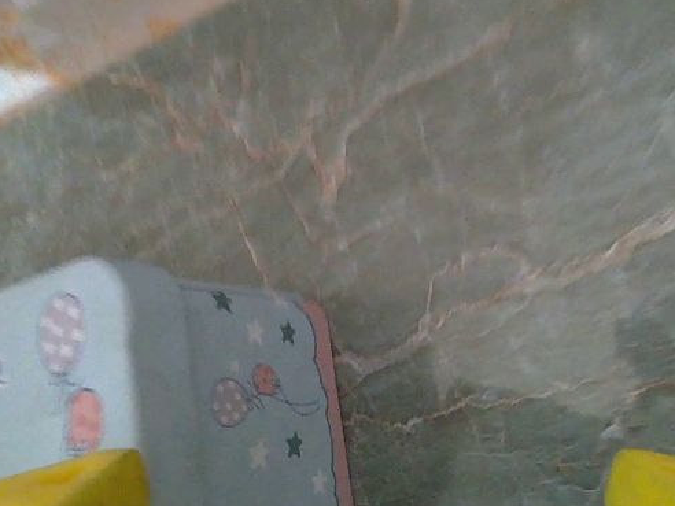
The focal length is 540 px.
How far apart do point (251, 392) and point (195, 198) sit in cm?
10.1

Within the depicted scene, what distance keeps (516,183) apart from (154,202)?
144 millimetres

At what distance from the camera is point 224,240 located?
0.645 feet

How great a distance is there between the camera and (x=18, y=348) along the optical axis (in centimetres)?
12.1

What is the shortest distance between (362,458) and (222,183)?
0.109m

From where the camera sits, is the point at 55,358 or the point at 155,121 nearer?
the point at 55,358

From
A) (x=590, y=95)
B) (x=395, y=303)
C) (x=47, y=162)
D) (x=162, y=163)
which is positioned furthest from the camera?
(x=47, y=162)

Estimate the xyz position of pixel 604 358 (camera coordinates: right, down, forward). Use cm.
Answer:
(6.5, 2.6, 12.4)

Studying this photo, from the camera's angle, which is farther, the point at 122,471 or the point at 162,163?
the point at 162,163

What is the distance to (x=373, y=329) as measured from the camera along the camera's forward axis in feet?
0.522

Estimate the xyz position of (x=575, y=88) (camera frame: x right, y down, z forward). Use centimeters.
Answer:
(6.2, -4.3, 13.7)

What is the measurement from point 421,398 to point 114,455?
8.5 cm

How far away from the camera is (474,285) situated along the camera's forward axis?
14.5cm

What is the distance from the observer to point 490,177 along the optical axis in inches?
5.77

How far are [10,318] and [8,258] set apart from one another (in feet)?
0.569

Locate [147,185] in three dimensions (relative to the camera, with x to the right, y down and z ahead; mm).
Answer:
(-77, -27, 224)

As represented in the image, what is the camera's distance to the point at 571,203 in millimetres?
134

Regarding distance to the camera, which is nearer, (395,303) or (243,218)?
(395,303)

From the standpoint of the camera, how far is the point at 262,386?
0.441 feet

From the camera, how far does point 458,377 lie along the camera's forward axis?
14.3 cm

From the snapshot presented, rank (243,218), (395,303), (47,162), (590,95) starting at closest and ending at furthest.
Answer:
1. (590,95)
2. (395,303)
3. (243,218)
4. (47,162)

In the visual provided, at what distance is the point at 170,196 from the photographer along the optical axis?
0.707 feet

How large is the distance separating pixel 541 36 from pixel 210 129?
0.402 feet
